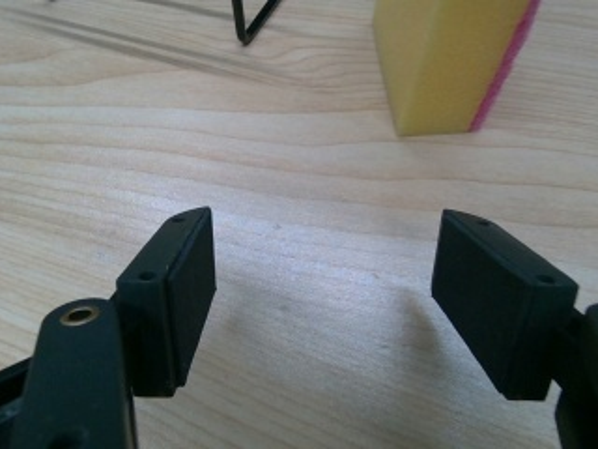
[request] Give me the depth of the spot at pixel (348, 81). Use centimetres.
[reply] The spot at pixel (348, 81) sits about 16.2 centimetres away.
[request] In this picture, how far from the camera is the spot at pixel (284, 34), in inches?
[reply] It's about 7.0 inches away.
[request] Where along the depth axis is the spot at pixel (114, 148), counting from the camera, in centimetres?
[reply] Approximately 14.6 centimetres.
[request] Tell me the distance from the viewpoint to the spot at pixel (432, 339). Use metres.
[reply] Close to 0.110 metres.
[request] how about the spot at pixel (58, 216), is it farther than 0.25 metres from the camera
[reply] no
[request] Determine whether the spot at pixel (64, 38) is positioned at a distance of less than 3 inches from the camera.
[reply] no
